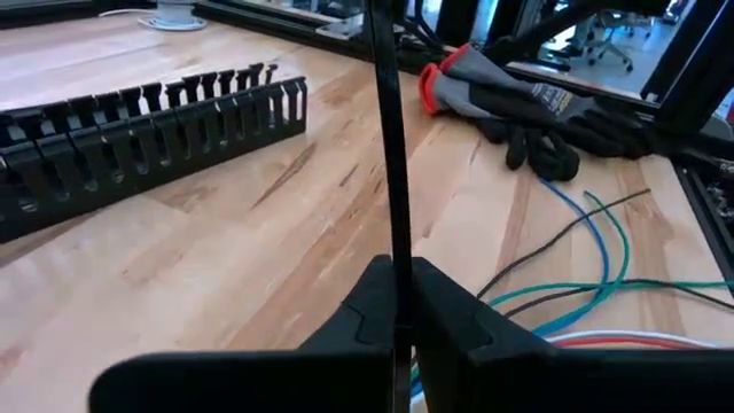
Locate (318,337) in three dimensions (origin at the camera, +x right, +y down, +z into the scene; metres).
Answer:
(-0.008, 0.021, 0.061)

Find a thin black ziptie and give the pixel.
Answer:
(396, 172)

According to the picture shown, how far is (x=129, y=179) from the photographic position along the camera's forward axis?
0.741 ft

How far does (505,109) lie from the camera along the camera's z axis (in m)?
0.372

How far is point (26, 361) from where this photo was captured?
14.9cm

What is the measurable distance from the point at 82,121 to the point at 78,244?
86mm

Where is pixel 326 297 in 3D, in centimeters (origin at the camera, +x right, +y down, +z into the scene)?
(-2.3, 4.5, 19.2)

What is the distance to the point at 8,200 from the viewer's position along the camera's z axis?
18.5 centimetres

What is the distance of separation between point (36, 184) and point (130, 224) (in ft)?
0.153

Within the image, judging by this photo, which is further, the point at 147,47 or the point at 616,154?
the point at 147,47

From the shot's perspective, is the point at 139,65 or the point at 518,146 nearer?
the point at 518,146

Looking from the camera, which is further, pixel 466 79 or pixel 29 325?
pixel 466 79

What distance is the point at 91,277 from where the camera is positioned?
7.22 inches

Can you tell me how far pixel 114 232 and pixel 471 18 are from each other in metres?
0.749

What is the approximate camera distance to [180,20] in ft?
1.671

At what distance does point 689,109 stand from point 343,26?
0.429 m

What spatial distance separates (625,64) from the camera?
10.516 ft

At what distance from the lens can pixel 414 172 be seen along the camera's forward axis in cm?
29.9
